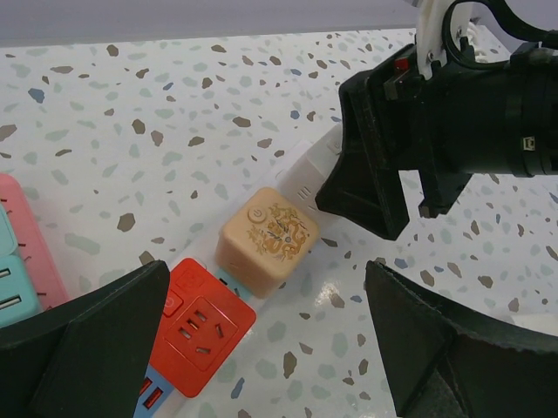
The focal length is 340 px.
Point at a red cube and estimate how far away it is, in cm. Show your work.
Position in the image: (196, 324)
Opposite edges: (155, 369), (222, 285)
Size in the image = sqrt((222 - 155)^2 + (369 - 285)^2) = 107 px
Physical size ≈ 5.8 cm
Depth = focal length * physical size / size in the image = 340 * 5.8 / 107 = 18.4 cm
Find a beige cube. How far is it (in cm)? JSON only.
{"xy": [268, 239], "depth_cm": 23.4}
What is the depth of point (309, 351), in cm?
29.3
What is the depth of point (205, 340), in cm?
19.2
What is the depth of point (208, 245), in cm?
30.1
